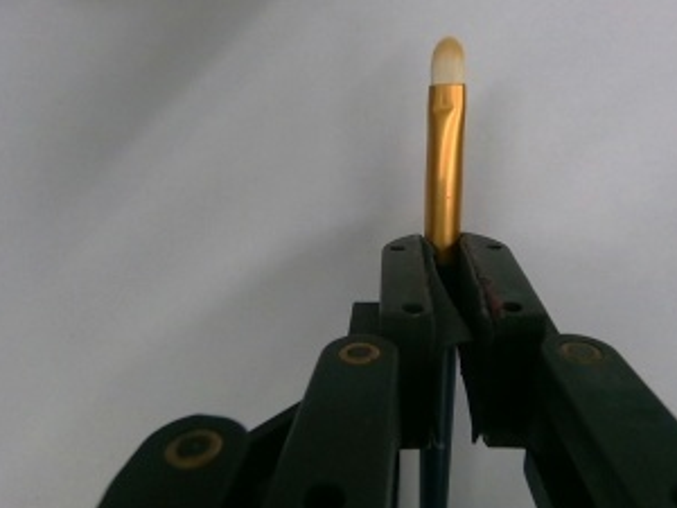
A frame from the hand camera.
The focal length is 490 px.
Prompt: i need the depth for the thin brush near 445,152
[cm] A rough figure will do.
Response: 9

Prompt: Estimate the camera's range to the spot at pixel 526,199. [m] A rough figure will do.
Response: 0.12

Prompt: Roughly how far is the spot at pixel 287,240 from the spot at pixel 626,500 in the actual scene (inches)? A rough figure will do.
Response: 4

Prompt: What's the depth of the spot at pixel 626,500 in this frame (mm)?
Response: 46

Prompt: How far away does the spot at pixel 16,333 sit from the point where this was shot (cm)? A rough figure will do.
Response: 13

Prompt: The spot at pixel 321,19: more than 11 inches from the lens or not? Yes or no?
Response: No

